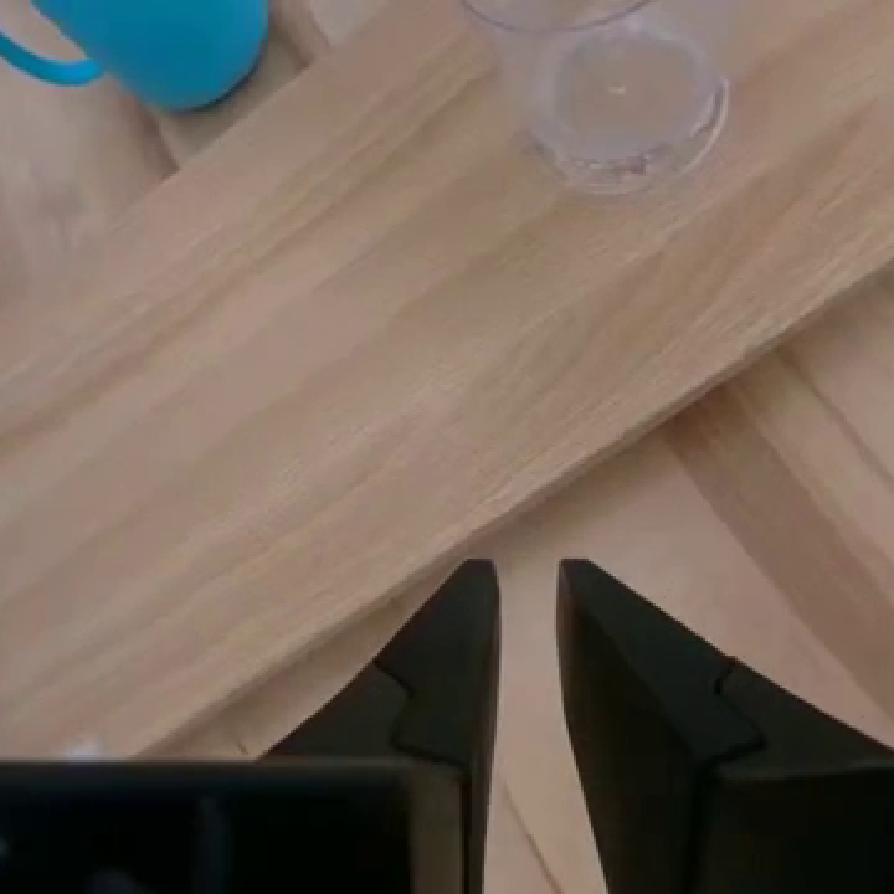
- Across and up/down, how far is the blue mug from where the TCP is pointing?
- Left by 13.5 cm and up by 9.8 cm
- Side offset from my fingertips to the plank seen at (x=358, y=319)?
- Left by 4.9 cm
- How far is the plank seen at (x=358, y=319) beyond where the jaws currently end, along the gripper axis?
- Roughly 19.0 cm
- how far ahead along the gripper direction is the blue mug
- Roughly 28.9 cm
